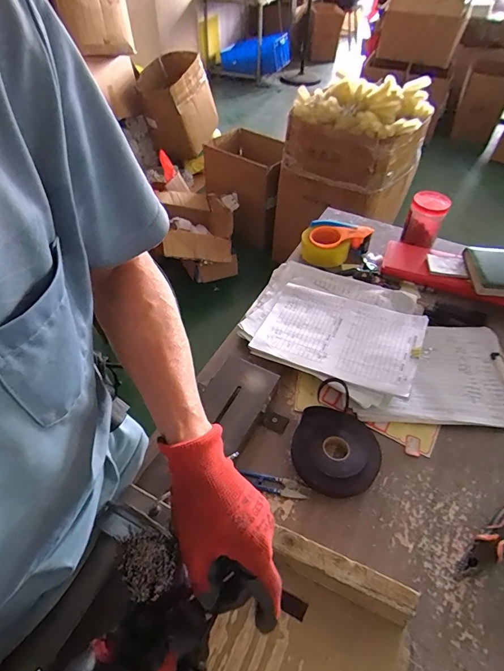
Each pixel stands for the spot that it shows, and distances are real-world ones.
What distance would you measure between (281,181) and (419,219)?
1.039 m

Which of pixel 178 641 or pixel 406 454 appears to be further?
pixel 406 454

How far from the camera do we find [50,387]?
0.892ft

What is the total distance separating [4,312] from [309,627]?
492 mm

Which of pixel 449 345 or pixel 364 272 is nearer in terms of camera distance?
pixel 449 345

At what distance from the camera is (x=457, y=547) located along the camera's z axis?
555mm

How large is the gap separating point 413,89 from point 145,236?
1.883 metres

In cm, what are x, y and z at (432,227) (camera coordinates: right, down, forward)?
(45.1, -27.1, 100.7)

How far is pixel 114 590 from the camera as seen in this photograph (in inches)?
19.14

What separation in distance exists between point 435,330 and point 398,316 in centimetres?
8.3

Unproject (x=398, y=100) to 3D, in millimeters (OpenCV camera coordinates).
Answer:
(644, -1031, 1762)

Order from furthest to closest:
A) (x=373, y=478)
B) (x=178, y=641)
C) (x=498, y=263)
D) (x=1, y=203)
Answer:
1. (x=498, y=263)
2. (x=373, y=478)
3. (x=178, y=641)
4. (x=1, y=203)

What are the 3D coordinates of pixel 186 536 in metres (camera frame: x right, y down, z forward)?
(-0.052, 0.160, 0.320)

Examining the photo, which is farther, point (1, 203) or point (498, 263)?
point (498, 263)

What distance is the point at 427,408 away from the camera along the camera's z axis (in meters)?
0.694

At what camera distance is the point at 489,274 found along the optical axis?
0.888 m

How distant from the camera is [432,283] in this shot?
91.3 centimetres

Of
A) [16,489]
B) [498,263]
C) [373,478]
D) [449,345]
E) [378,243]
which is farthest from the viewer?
[378,243]

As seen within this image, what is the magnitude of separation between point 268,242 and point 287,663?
179.7 centimetres

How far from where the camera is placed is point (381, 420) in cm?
68.2

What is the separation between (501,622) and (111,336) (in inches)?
22.84

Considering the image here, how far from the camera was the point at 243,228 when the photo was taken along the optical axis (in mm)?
2001

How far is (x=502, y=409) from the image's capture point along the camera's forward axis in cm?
68.8
